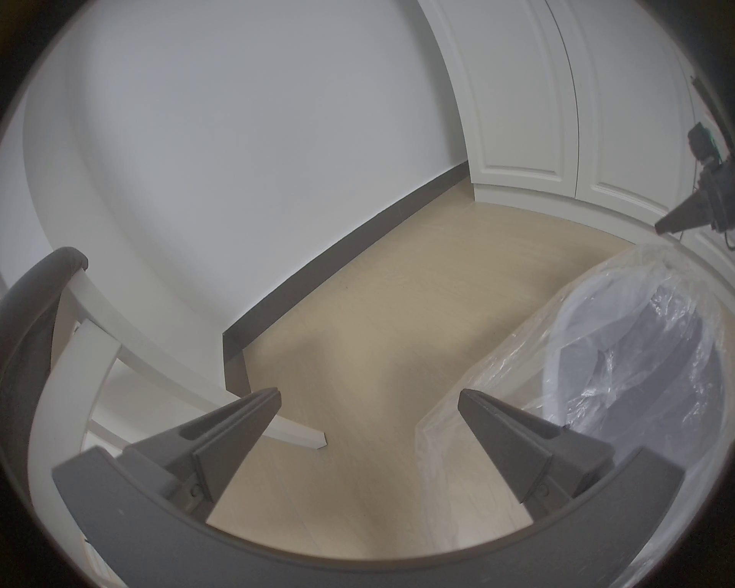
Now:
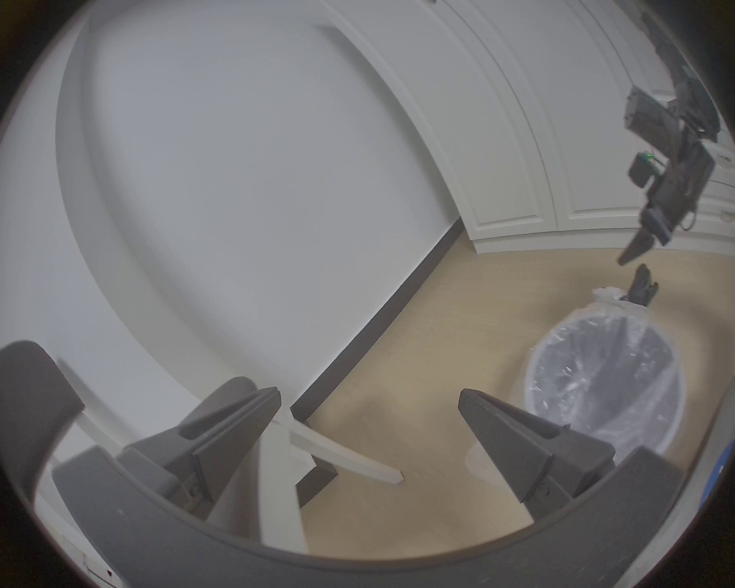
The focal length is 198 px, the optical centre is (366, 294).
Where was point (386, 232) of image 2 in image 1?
[373, 147]
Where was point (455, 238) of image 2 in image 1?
[454, 183]
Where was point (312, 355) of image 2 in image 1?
[255, 275]
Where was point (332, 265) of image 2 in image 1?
[295, 169]
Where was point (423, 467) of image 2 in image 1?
[354, 435]
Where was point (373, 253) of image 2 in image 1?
[352, 167]
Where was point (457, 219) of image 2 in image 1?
[462, 163]
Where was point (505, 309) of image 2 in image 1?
[495, 264]
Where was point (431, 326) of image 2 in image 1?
[402, 266]
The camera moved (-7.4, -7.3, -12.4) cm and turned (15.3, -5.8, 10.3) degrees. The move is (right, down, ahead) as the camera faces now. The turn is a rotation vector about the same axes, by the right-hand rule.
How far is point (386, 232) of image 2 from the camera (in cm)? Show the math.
Same point in image 1: (373, 147)
Lens distortion: too large to triangulate
Depth ≈ 83.8 cm
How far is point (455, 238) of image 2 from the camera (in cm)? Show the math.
Same point in image 1: (454, 183)
Lens distortion: too large to triangulate
Depth ≈ 113.7 cm
